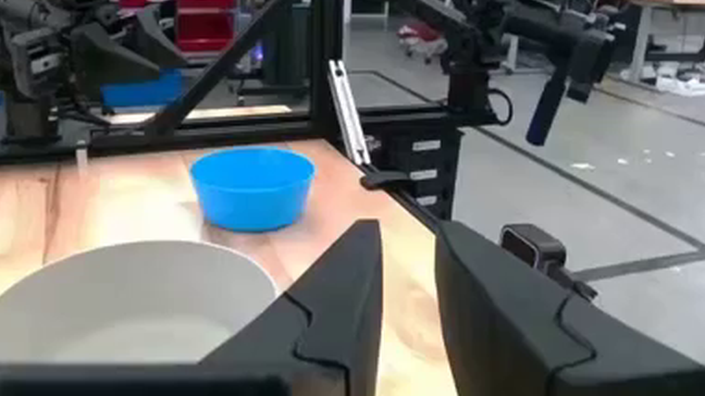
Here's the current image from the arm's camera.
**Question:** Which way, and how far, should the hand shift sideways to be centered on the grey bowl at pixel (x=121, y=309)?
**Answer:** My estimate is 17 centimetres to the left.

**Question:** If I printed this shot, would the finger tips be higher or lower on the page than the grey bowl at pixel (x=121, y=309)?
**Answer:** In the shot, the finger tips appear higher than the grey bowl at pixel (x=121, y=309).

